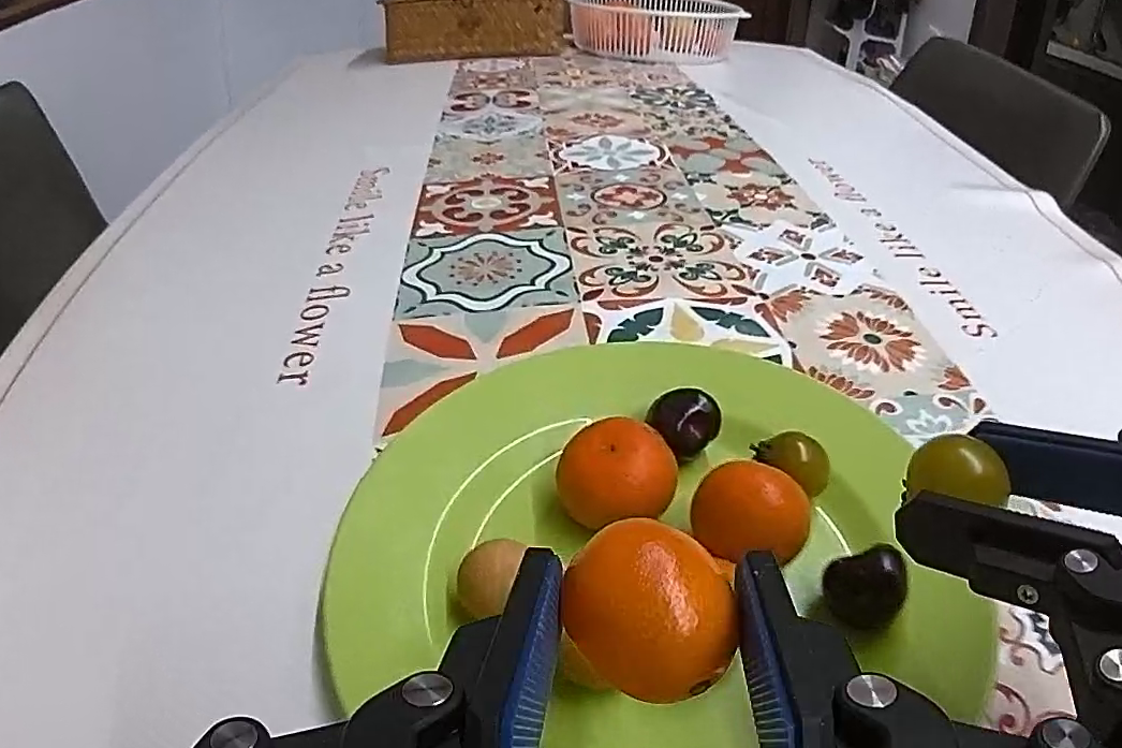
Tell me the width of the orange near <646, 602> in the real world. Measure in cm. 3.3 cm.
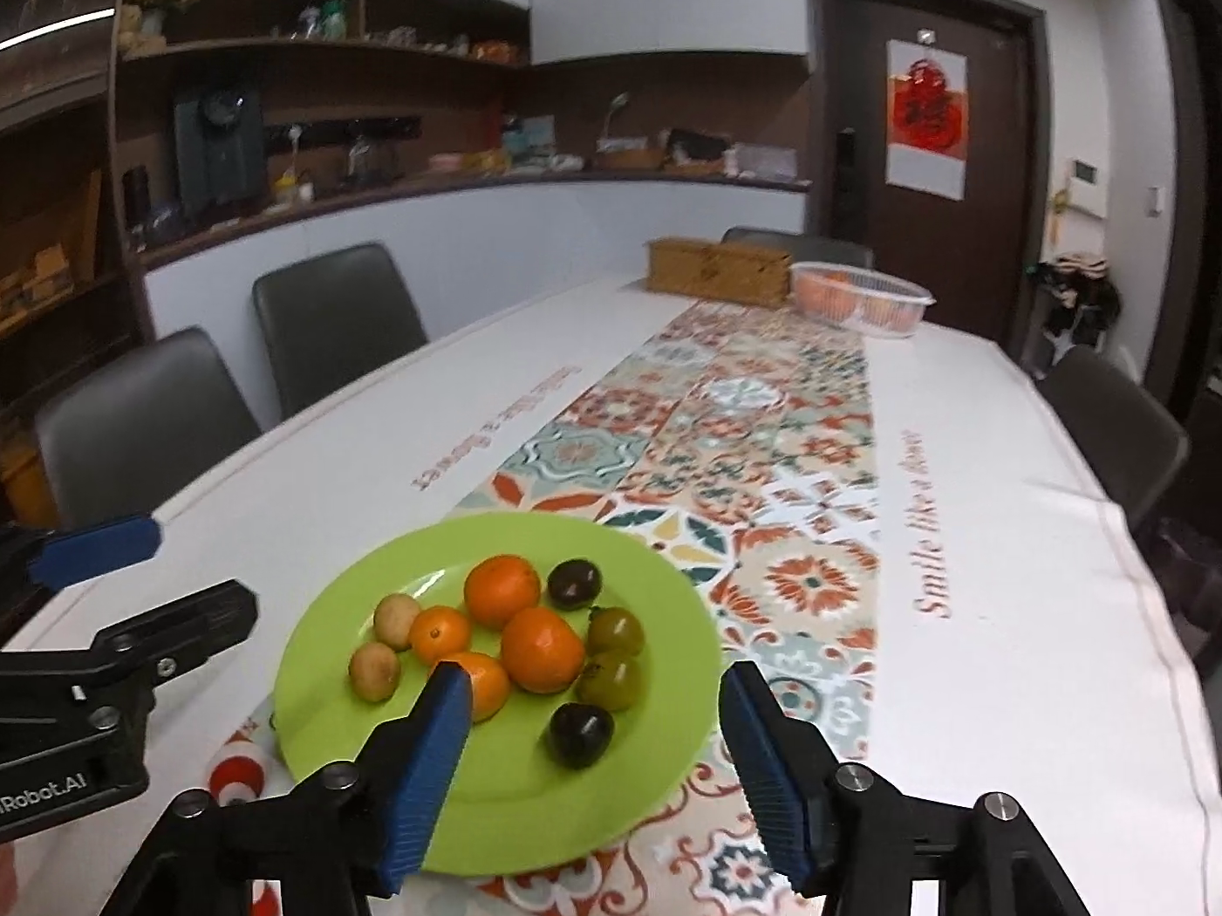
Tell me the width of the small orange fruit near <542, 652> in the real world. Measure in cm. 3.9 cm.
